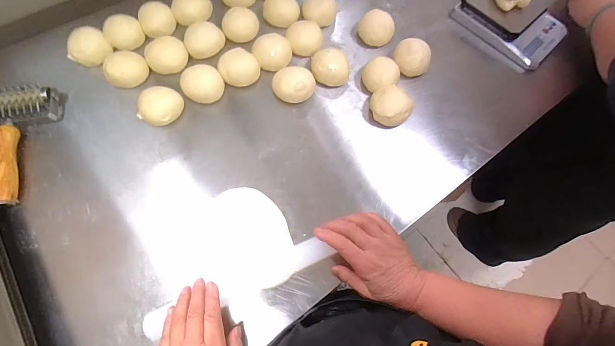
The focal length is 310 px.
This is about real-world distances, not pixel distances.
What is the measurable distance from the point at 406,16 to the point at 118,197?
60.2cm

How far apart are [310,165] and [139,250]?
0.873 feet

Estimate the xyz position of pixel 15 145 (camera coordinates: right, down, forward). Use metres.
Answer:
(-0.425, -0.040, 0.456)

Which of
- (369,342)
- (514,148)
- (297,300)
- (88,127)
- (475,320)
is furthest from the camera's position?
(514,148)

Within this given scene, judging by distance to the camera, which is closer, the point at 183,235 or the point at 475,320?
the point at 475,320

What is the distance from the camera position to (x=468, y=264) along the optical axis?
1.355 metres

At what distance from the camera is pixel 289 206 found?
18.28 inches

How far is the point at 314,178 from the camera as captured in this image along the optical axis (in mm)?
478

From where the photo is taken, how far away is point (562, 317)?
298 mm

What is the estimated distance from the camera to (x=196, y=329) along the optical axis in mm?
339

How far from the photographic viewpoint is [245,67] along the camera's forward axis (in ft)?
1.690

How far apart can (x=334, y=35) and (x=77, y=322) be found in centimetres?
60.2

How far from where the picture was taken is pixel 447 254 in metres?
1.353

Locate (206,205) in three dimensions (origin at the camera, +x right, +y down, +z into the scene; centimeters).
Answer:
(-14.8, 4.7, 46.0)

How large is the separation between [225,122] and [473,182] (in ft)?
4.260

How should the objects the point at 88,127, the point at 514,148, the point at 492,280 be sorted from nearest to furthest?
the point at 88,127 → the point at 514,148 → the point at 492,280

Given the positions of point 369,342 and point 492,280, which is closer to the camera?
point 369,342

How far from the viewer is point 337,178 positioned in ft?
1.556

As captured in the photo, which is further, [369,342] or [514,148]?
[514,148]

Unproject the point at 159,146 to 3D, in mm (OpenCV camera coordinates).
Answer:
(-228, -40, 485)

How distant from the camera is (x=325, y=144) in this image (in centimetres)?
49.3

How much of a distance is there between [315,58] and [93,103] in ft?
1.219

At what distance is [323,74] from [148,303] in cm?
42.6
